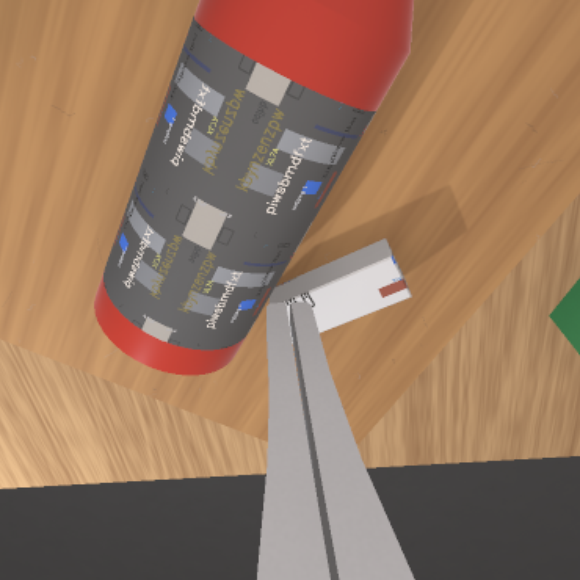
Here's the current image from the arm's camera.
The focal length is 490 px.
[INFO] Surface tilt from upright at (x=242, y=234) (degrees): 76
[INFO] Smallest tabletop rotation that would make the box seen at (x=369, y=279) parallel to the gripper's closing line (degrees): 28
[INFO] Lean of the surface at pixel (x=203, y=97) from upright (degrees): 53
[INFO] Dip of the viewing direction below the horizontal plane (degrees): 58
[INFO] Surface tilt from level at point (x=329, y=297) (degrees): 0
